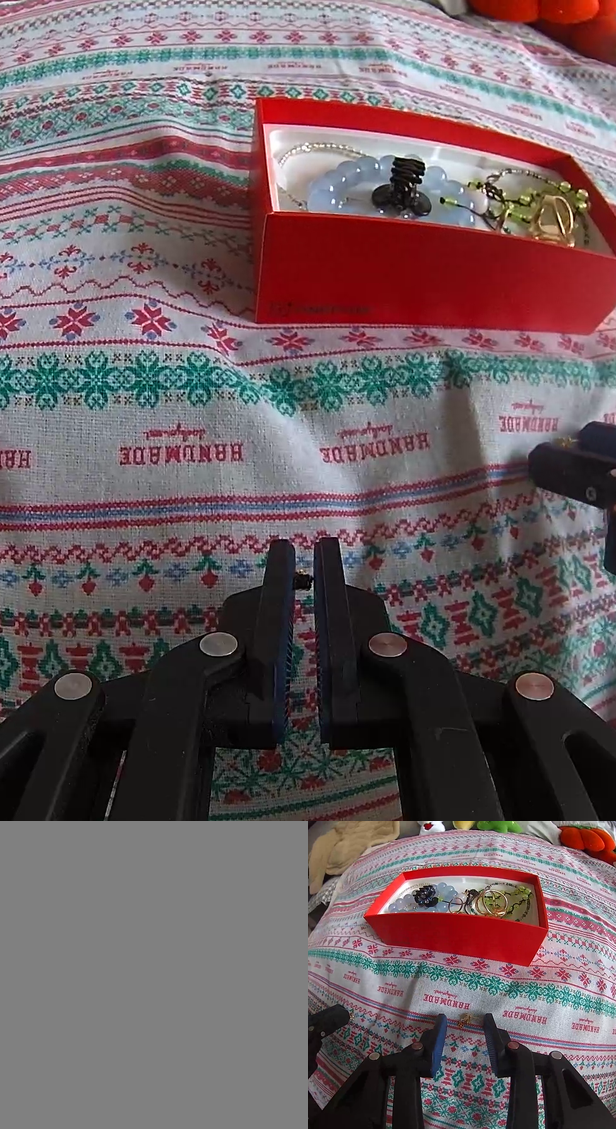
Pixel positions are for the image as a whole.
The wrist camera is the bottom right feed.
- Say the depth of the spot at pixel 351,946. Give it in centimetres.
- It's about 16.1 cm away.
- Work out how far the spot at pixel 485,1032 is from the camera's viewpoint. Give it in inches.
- 4.1 in or so.
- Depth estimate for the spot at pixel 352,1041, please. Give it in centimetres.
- About 12.0 cm.
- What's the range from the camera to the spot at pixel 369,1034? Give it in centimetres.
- About 12.7 cm.
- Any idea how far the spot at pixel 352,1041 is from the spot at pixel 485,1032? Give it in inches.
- Close to 5.9 in.
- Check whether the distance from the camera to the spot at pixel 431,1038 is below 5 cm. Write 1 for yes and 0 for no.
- 0
